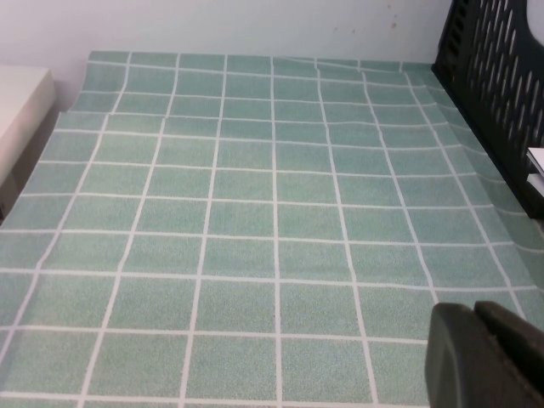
Can you tell how far the pale ledge at pixel (16, 110) is from the camera in centimetres? Reply in plain English.
I'd say 49.4 centimeters.
Give me the depth of the holder at pixel (496, 77). I need it in centimetres. Reply in plain English.
Looks like 45.0 centimeters.
Where along the depth axis is the point at (424, 59), counting from the camera in centimetres? Reply in plain English.
Looks like 58.8 centimeters.
Taking depth into account, what's the distance between the holder at pixel (496, 77) and the pale ledge at pixel (16, 110) in centimetres? Reply in plain English.
Approximately 43.8 centimeters.
Please verify whether the lens is less than 59 centimeters from the point at (172, 379).
yes
